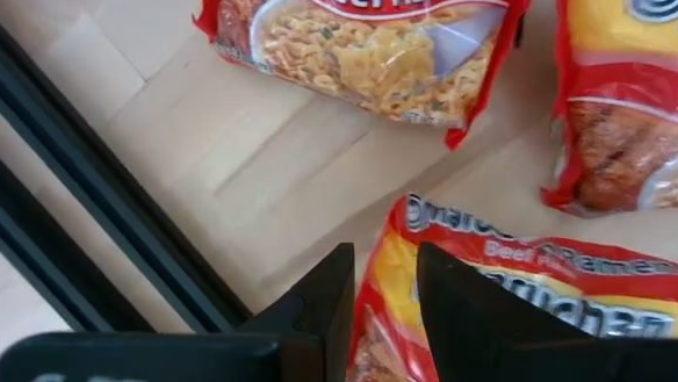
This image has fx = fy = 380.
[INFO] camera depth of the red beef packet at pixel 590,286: 12.9 cm
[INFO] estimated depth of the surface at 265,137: 19.6 cm
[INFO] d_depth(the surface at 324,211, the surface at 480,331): 13.4 cm
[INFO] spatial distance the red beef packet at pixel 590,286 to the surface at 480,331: 9.2 cm
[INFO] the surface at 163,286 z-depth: 19.7 cm
